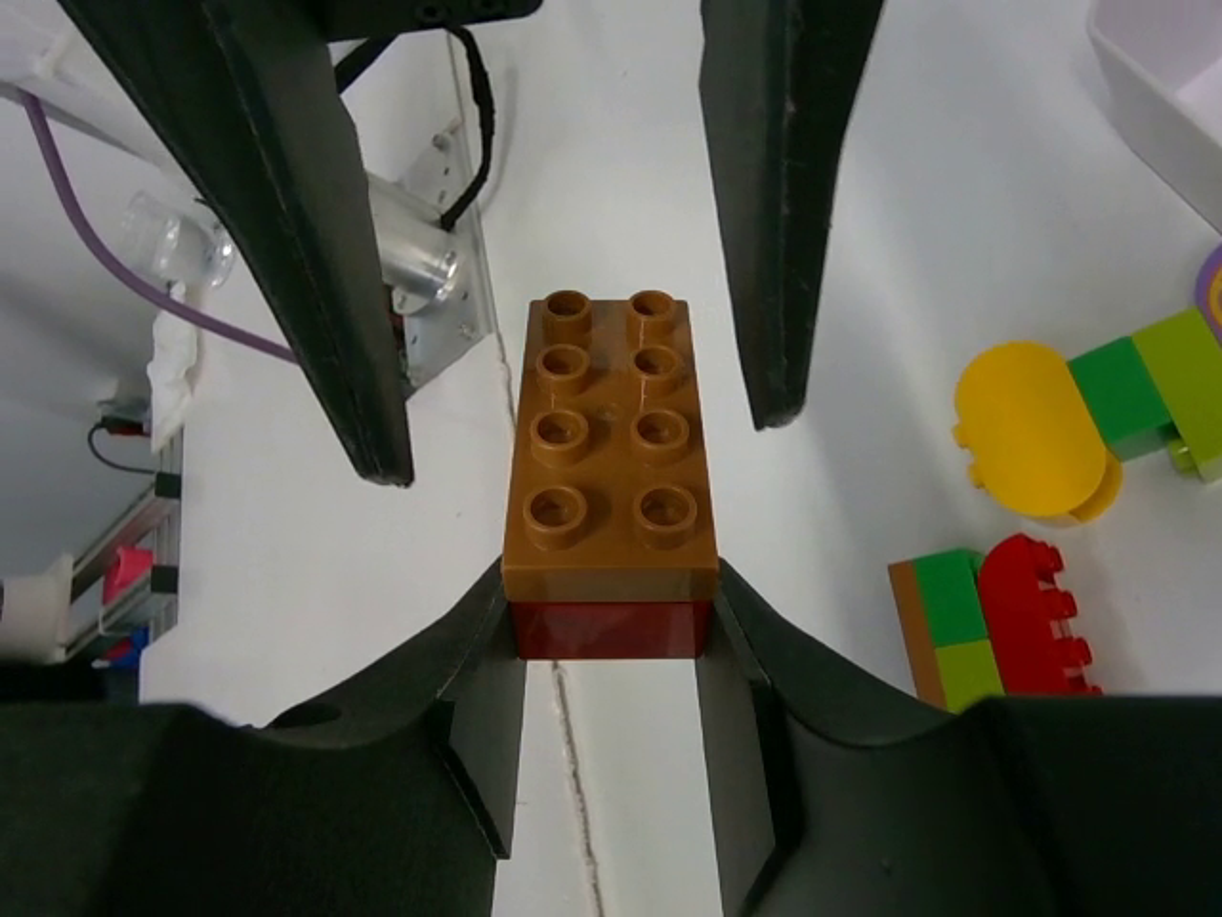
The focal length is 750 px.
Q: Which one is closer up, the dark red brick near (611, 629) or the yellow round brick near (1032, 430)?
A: dark red brick
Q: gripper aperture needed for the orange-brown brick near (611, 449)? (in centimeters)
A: 3.0
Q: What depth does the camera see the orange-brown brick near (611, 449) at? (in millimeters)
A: 122
